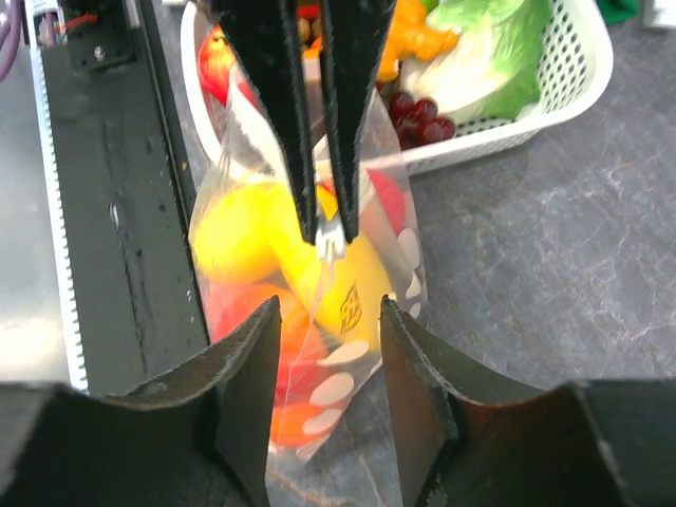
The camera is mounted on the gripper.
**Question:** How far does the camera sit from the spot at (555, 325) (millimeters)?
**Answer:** 370 mm

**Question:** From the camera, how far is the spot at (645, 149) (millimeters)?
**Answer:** 413 mm

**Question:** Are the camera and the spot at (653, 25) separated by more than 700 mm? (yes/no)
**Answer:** no

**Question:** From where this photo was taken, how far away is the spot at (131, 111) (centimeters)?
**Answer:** 45 cm

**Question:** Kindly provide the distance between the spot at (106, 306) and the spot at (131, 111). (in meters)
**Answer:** 0.21 m

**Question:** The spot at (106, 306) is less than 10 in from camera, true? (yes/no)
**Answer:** no

